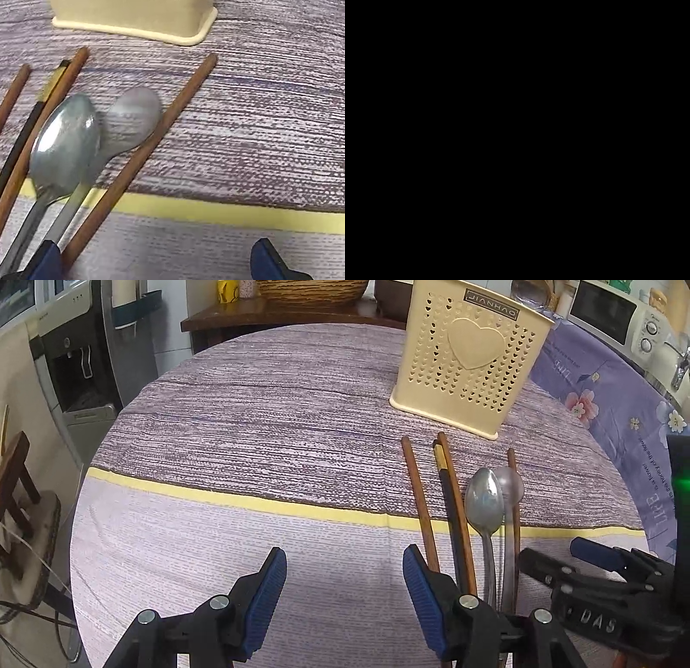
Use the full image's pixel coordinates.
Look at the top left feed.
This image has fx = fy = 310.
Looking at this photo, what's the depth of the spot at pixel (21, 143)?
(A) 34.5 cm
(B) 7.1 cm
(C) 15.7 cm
(C) 15.7 cm
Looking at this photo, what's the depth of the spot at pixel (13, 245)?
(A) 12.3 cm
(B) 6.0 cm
(A) 12.3 cm
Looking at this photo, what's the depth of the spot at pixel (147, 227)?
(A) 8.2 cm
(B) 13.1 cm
(B) 13.1 cm
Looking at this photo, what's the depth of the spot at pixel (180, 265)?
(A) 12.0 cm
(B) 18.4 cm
(A) 12.0 cm
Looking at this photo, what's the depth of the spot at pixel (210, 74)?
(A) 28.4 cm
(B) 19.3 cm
(B) 19.3 cm
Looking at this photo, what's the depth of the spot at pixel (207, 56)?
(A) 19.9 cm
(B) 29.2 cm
(A) 19.9 cm
